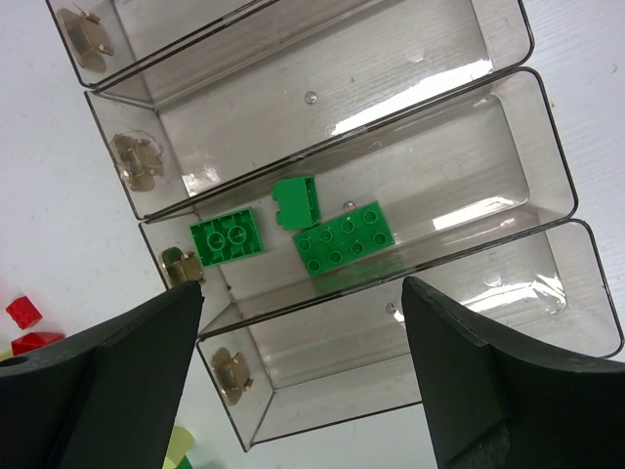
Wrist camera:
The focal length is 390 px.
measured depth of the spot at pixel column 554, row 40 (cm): 23
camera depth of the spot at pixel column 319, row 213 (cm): 27
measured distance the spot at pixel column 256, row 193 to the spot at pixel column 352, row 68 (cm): 11
